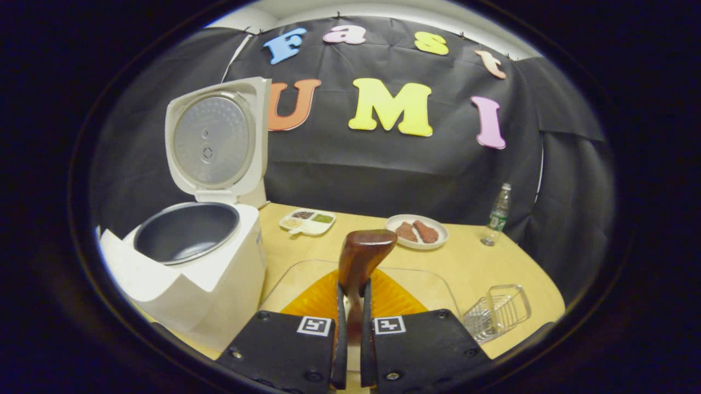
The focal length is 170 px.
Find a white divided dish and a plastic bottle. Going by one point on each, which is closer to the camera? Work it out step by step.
White divided dish: at (306, 221), depth ≈ 55.5 cm
Plastic bottle: at (498, 213), depth ≈ 40.1 cm
Comparison: 40.1 < 55.5
Answer: plastic bottle
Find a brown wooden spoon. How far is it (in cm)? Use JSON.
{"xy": [364, 253], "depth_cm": 8.9}
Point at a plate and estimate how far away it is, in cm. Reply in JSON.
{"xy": [436, 241], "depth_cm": 47.9}
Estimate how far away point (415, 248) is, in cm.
44.8
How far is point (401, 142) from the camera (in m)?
0.658
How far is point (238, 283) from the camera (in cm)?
14.8
